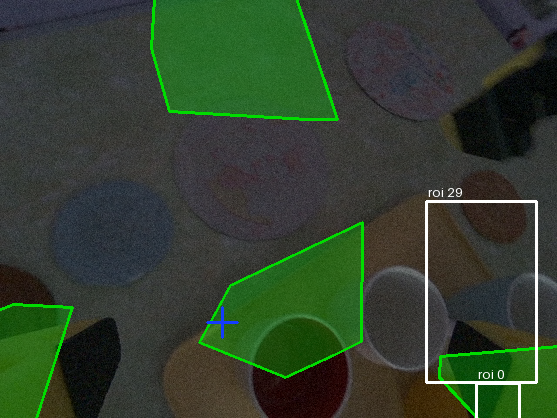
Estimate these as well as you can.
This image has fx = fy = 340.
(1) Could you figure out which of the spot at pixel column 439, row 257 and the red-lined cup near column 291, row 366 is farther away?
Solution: the spot at pixel column 439, row 257
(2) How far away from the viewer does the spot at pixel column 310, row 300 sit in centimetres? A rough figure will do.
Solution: 36 cm
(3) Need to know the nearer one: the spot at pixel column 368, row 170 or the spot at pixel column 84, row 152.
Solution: the spot at pixel column 84, row 152
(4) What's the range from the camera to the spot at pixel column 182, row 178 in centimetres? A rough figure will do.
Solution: 37 cm
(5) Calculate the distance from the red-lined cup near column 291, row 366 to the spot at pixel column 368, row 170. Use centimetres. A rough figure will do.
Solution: 25 cm
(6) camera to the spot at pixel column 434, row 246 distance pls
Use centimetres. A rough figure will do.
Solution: 43 cm
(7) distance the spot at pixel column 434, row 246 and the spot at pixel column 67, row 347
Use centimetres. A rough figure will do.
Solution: 43 cm
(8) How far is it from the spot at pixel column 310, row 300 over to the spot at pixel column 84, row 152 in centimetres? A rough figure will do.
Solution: 28 cm
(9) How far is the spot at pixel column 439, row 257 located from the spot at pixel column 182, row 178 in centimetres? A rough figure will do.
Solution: 32 cm
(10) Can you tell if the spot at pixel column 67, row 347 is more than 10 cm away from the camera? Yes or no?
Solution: no
